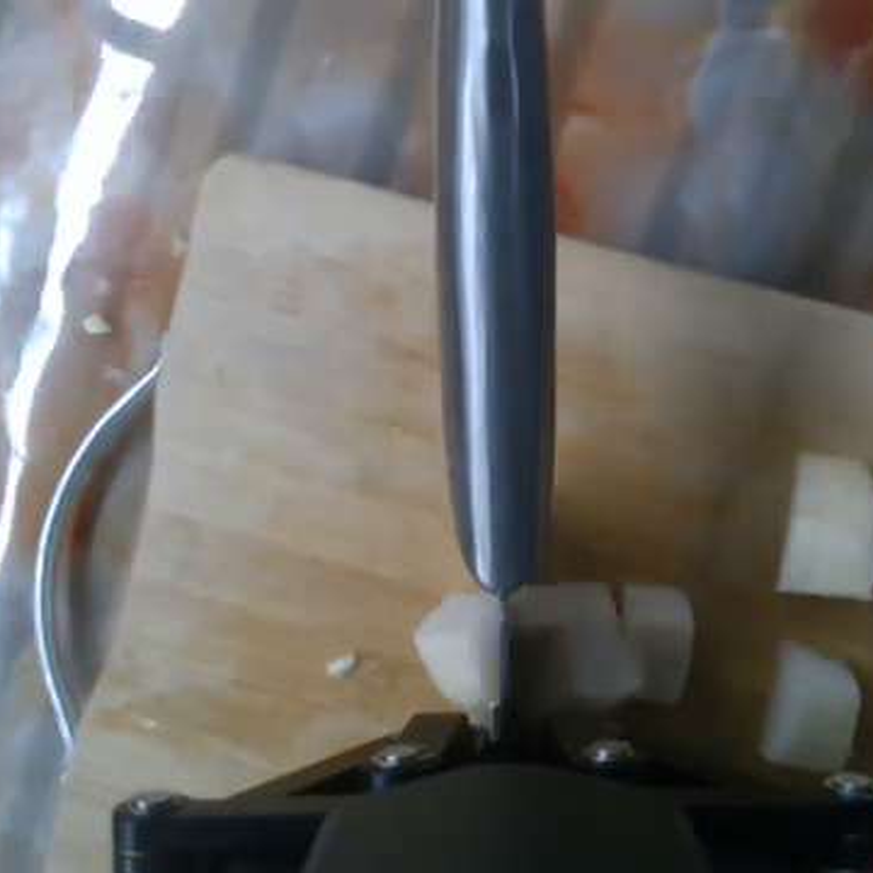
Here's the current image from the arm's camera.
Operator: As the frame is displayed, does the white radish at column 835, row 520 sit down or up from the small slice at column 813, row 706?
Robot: up
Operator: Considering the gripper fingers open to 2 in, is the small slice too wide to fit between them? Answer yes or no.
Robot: no
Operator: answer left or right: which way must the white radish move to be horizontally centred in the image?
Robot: left
